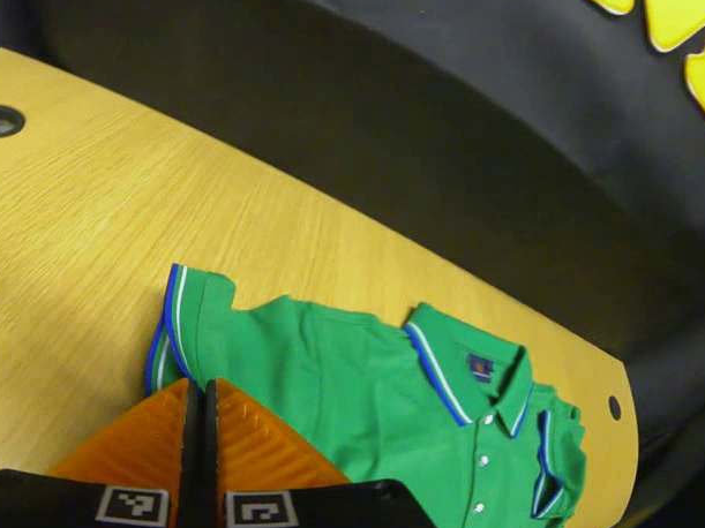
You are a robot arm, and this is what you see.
is point 327,59 behind point 343,423 depth-wise
(yes/no) Yes
what is distance of point 164,98 to the camera
A rough figure will do. Tell me briefly. 26 centimetres from the camera.
In this picture, how far from the camera is point 69,40? A rough figure will do. Answer in a sentence. Its depth is about 20 centimetres.
Could you check if point 145,70 is closer to the camera than 10 centimetres? (yes/no) No
Find the distance between point 85,465 and the camera. A rough figure will do. Tell me briefly. 7 centimetres from the camera.
